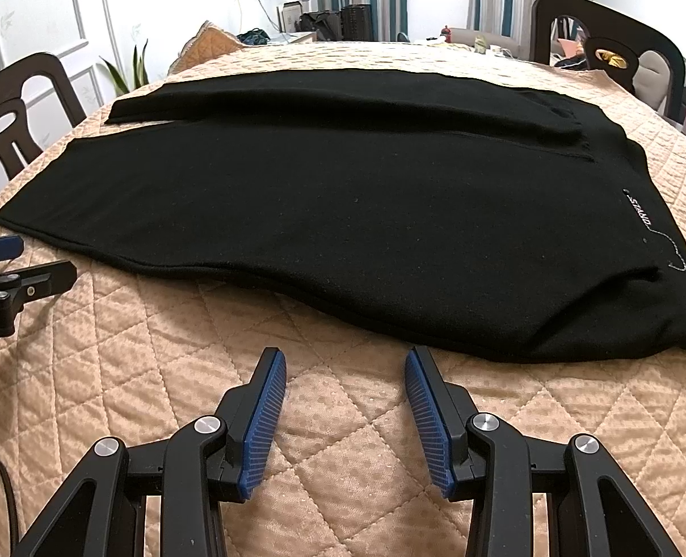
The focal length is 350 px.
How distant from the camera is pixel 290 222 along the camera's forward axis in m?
0.17

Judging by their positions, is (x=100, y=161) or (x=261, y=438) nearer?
(x=261, y=438)

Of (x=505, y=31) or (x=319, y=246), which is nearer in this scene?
(x=319, y=246)

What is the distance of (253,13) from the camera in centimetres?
218.4

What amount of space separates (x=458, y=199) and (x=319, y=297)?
9.6cm

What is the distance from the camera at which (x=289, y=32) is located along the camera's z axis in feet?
8.95

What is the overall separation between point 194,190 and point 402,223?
0.437ft

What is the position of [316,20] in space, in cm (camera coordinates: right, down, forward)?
(-26.8, -263.0, 284.0)

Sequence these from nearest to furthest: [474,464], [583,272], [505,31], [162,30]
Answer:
[474,464] → [583,272] → [162,30] → [505,31]

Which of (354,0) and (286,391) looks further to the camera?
(354,0)

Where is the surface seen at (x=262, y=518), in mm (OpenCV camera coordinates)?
(-25, 76, 89)

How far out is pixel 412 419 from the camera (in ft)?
0.36

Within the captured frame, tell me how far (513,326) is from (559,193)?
114 millimetres

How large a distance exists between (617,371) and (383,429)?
10.3cm

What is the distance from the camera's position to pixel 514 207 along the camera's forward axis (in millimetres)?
170

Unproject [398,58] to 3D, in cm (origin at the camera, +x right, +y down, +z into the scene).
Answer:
(8.4, -33.3, 44.8)

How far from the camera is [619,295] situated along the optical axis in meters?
0.13

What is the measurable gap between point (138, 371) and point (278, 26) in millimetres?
3463

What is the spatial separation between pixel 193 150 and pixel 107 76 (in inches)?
64.64

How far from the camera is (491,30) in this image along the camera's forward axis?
3032mm

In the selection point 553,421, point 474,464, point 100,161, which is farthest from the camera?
point 100,161

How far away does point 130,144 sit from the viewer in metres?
0.28

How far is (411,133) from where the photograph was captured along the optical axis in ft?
0.79
